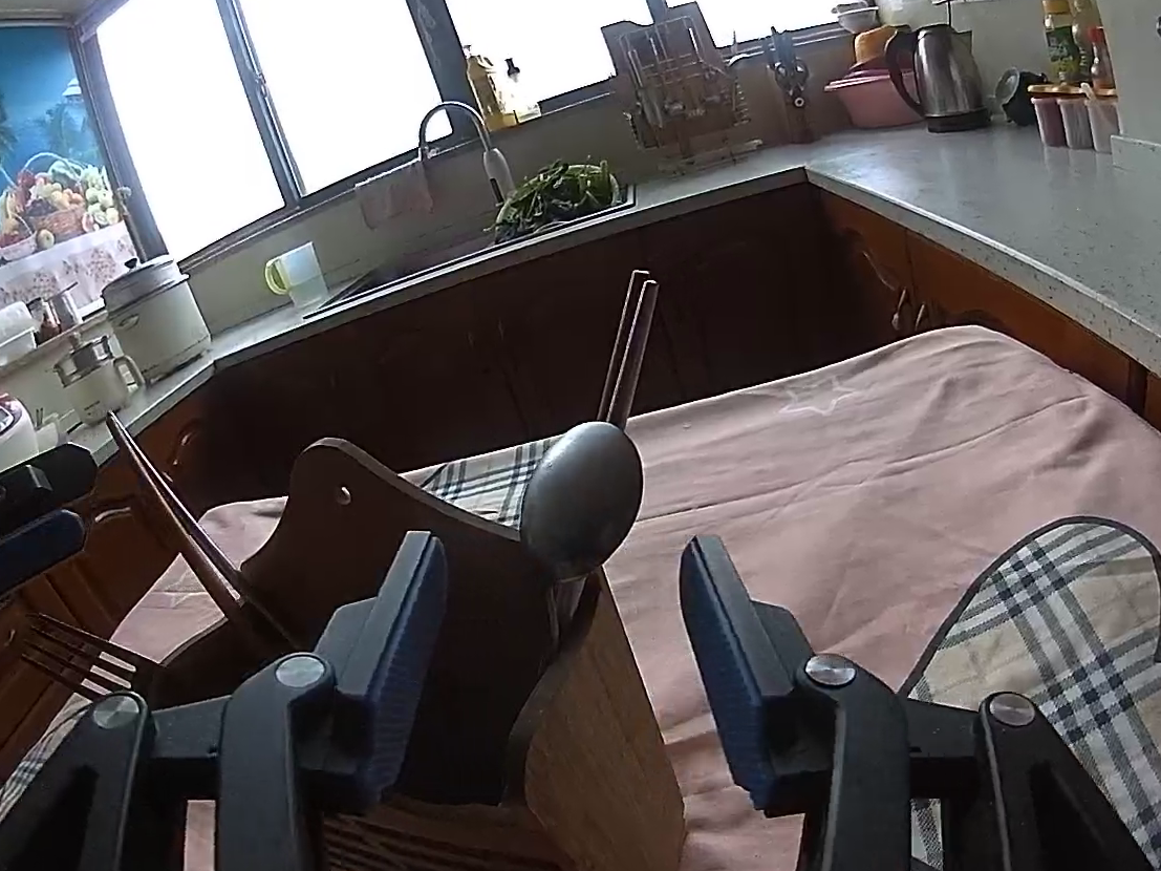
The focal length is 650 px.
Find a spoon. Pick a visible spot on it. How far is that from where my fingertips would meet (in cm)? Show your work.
Where the fingertips would meet: pixel (561, 559), depth ≈ 12.9 cm
Spoon: pixel (582, 501), depth ≈ 13.5 cm
Forward = object depth − fingertip depth = 13.5 − 12.9 = 0.6 cm
Right of the fingertips ≈ 0.5 cm
Down from the fingertips ≈ -1.1 cm
Distance = √(forward² + right² + down²) = √(0.6² + 0.5² + (-1.1)²) = 1.3 cm
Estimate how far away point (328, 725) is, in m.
0.07
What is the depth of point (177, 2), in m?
1.80
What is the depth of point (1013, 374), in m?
0.38
